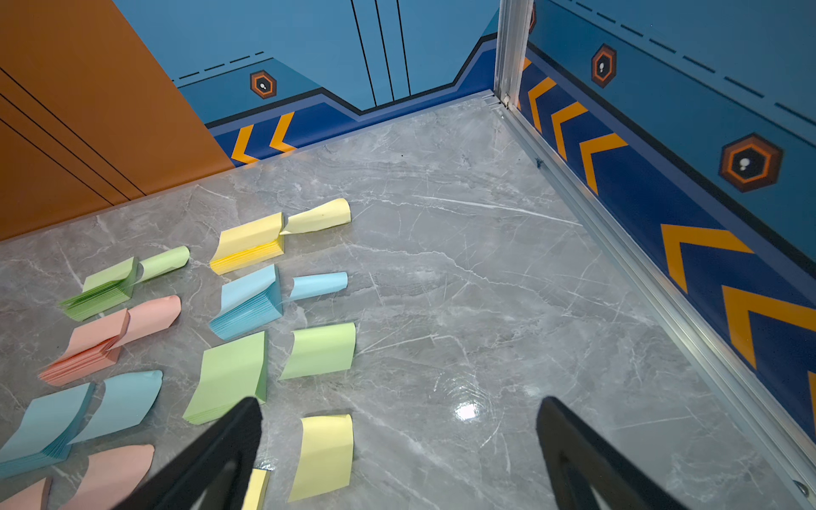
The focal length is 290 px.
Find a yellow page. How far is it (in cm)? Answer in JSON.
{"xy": [324, 456], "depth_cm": 27.5}
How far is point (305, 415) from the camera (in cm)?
30.0
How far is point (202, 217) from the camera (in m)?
0.508
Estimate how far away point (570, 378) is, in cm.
27.5
